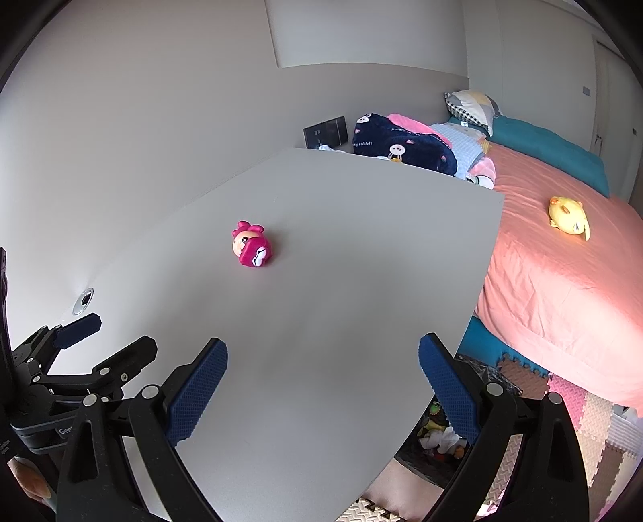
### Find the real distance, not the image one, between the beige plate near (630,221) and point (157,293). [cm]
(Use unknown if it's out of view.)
unknown

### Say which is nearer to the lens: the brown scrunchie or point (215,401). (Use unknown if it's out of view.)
unknown

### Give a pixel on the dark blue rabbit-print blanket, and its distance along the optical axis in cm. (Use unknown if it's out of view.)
(402,147), 54.7 centimeters

